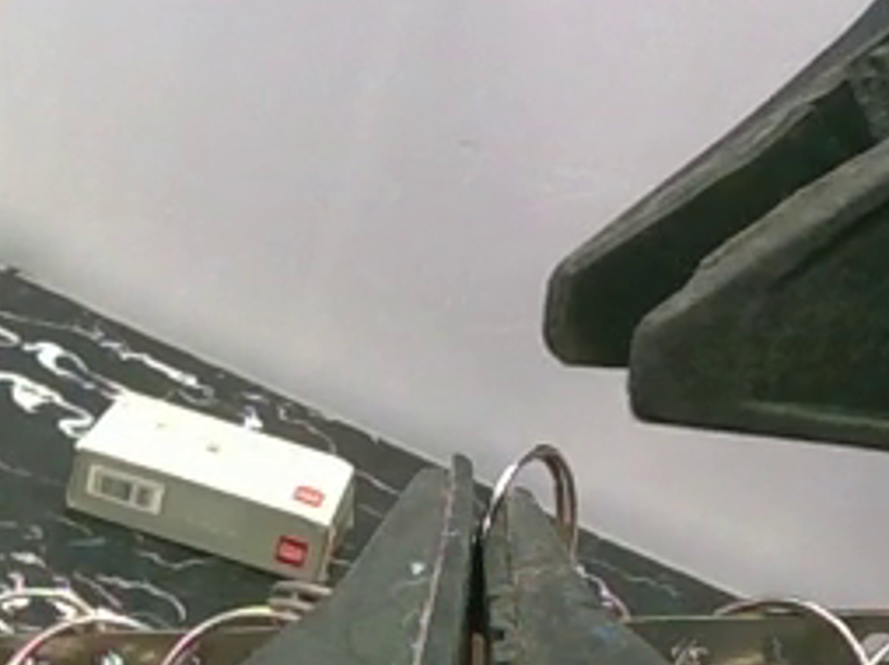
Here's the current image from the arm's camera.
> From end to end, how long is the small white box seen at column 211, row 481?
117 mm
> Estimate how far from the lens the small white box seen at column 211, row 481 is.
576 mm
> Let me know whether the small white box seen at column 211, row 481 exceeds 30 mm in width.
yep
